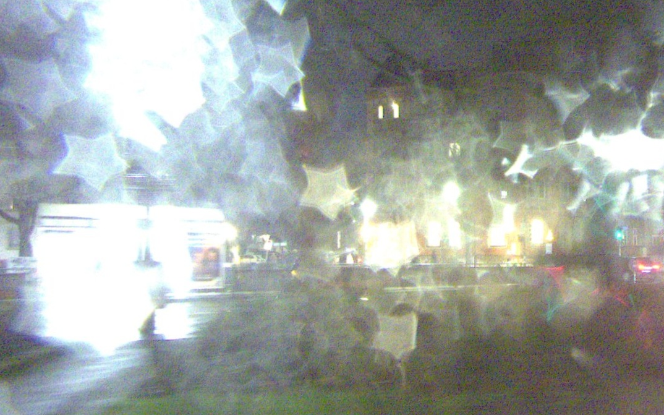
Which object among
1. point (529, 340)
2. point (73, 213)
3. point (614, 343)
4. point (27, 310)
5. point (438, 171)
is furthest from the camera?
point (438, 171)

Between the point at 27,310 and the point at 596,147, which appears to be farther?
the point at 596,147

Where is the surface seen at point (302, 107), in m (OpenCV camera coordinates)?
(-0.30, -1.04, 6.81)

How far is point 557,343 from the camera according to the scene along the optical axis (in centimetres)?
673

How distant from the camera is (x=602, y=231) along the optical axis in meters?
9.89

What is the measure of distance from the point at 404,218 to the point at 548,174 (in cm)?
1408

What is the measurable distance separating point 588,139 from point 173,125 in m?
39.1

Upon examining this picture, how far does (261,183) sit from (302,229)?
1426 inches

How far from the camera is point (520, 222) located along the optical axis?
35698mm

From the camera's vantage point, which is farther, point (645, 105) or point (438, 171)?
point (438, 171)

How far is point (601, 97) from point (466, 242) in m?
42.3

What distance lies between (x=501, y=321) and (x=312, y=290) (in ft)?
10.1

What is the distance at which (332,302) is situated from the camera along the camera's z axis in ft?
29.7

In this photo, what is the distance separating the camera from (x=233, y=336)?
26.0 ft

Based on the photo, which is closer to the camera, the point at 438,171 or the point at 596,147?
the point at 596,147

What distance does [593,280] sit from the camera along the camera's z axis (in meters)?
9.99

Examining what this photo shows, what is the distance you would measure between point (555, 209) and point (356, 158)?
22509mm

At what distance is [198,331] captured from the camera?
7921 mm

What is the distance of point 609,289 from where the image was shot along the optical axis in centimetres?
990

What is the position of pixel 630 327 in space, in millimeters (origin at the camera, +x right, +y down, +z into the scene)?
(3878, 1499, 7373)

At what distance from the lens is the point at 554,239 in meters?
52.6

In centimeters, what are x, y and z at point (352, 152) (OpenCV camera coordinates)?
(146, -350, 4106)

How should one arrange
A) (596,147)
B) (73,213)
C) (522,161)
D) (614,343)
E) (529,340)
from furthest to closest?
(522,161)
(73,213)
(596,147)
(529,340)
(614,343)
